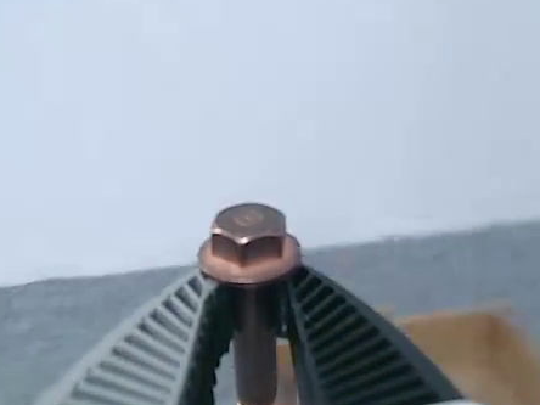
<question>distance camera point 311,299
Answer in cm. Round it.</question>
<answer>Its depth is about 10 cm.</answer>
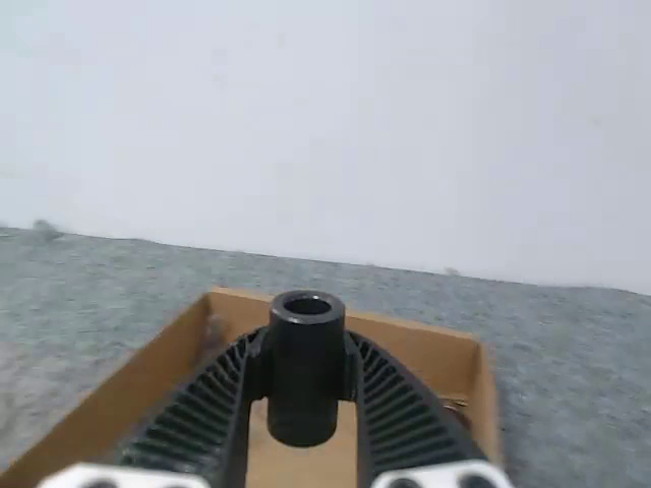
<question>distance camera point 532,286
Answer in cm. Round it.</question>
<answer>Its depth is about 36 cm.</answer>
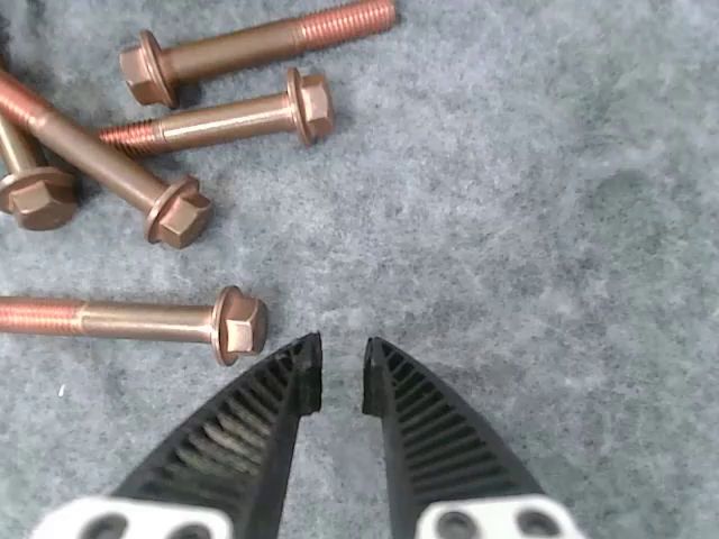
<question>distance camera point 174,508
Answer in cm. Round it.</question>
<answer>Its depth is about 7 cm.</answer>
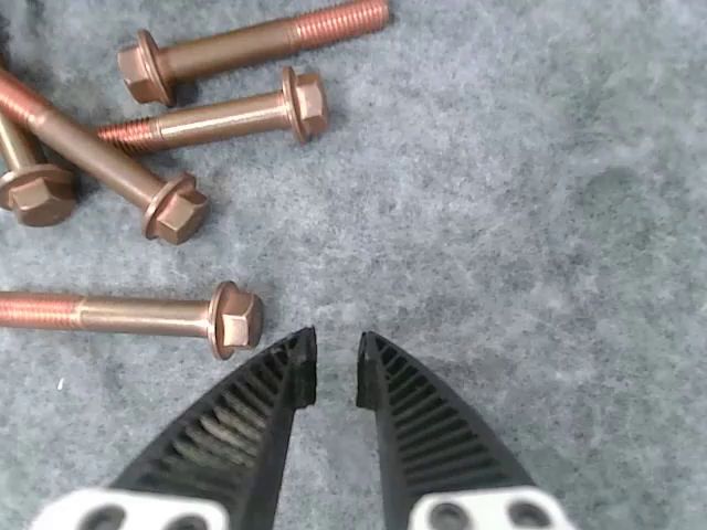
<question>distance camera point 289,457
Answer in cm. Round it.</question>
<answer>Its depth is about 14 cm.</answer>
